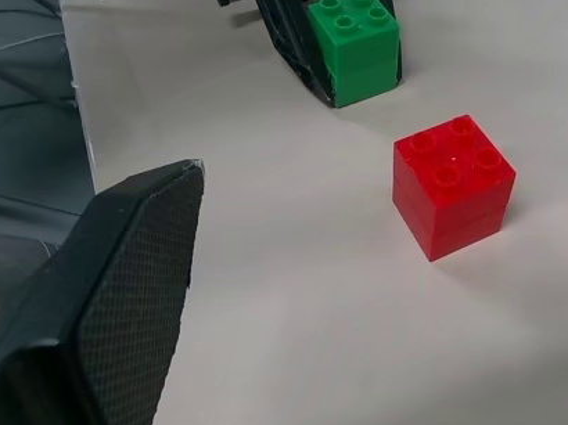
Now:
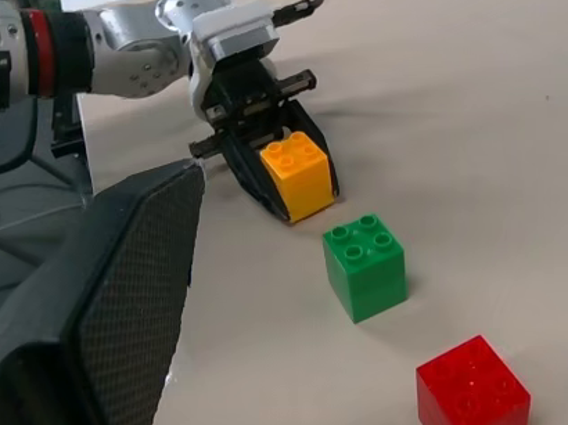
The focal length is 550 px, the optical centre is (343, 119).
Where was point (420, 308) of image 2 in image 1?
[407, 99]
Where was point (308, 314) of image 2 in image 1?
[285, 101]
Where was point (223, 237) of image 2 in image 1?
[198, 25]
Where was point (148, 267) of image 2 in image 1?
on the gripper
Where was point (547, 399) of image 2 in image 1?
[533, 188]
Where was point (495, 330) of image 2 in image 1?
[485, 123]
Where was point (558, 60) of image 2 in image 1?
out of view
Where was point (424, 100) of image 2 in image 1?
out of view
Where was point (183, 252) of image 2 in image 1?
on the gripper
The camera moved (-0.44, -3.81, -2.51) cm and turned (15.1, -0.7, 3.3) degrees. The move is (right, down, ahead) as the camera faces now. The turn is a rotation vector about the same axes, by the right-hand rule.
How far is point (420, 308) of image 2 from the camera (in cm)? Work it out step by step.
Match in image 1: (407, 99)
Lens distortion: small
Without the rotation = (407, 99) rotated by (-15.1, 0.7, -3.3) degrees = (419, 242)
Parallax in y = 242 − 308 = -66 px
Pixels from centre = 242 − 119 = 123 px
Depth = (focal length × move down − pixels from centre × move ahead) / parallax = (550 × (-3.81) − 123 × (-2.51)) / (-66) = (-2095.5 − (-308.73)) / (-66) = -1786.77 / (-66) = 27.1 cm
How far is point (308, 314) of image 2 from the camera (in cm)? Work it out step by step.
Match in image 1: (285, 101)
Lens distortion: small
Without the rotation = (285, 101) rotated by (-15.1, 0.7, -3.3) degrees = (294, 251)
Parallax in y = 251 − 314 = -63 px
Pixels from centre = 251 − 119 = 132 px
Depth = (focal length × move down − pixels from centre × move ahead) / parallax = (550 × (-3.81) − 132 × (-2.51)) / (-63) = (-2095.5 − (-331.32)) / (-63) = -1764.18 / (-63) = 28.0 cm
